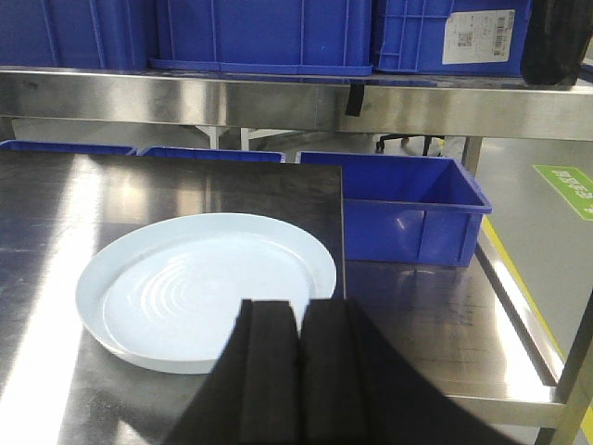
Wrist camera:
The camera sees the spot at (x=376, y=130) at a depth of 56.8 centimeters.
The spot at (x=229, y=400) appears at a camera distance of 8.2 centimeters.
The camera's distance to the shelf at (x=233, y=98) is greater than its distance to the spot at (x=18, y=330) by 26.3 centimeters.
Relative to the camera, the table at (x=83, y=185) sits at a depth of 51.9 centimeters.
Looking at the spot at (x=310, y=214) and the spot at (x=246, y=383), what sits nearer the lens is the spot at (x=246, y=383).
